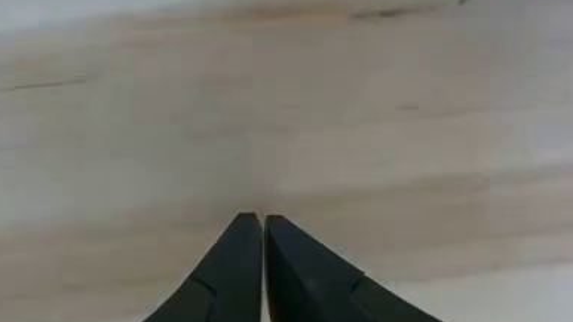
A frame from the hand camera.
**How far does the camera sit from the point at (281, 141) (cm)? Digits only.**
11.0

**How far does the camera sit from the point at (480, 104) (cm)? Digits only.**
11.1

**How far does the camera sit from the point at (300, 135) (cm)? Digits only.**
11.0

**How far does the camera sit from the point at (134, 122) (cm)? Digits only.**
10.5

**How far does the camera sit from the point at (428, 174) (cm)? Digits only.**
11.4

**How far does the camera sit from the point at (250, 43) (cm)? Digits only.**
10.3

